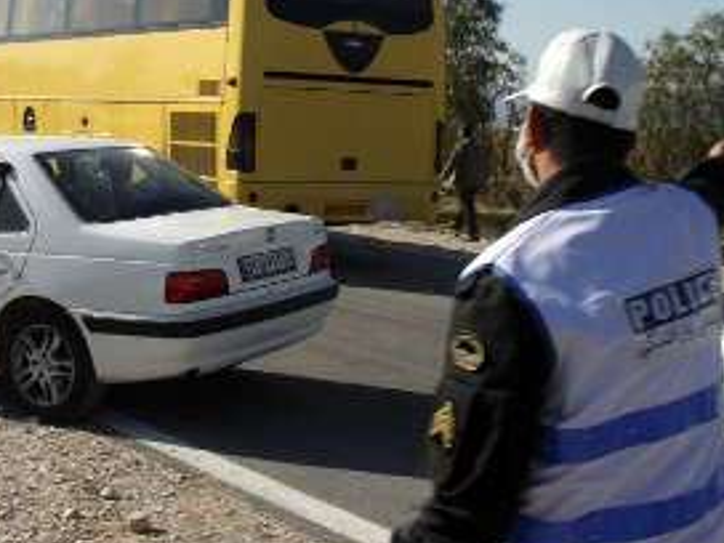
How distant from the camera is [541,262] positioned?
1.97 meters

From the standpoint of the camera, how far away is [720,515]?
86.1 inches

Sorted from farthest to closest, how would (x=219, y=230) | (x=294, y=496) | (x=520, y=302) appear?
(x=219, y=230) > (x=294, y=496) > (x=520, y=302)

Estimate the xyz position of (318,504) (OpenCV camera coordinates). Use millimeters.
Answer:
(-195, 1022, 5490)

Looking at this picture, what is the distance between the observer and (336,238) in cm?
1651

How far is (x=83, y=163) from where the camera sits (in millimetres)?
7119

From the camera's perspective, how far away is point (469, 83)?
22.9 m

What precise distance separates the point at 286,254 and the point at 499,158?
1371cm

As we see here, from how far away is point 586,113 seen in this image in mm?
2085

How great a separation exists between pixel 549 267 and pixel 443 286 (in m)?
10.4

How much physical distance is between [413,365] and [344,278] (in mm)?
4385

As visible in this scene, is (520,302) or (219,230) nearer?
(520,302)

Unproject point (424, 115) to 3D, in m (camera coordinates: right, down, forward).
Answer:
(0.69, -1.72, 13.38)

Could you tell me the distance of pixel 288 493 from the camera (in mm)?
5632

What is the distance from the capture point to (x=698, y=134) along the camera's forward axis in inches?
755

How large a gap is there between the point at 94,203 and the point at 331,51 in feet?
19.9

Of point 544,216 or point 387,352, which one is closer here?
point 544,216

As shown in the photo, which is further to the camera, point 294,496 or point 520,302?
point 294,496

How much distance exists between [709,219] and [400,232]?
611 inches

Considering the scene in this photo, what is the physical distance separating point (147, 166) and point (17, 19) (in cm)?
921

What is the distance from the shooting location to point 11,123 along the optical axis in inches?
622

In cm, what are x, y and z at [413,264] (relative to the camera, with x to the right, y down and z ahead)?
(59, -8, 1404)

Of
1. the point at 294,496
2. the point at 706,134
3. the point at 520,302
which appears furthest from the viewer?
the point at 706,134
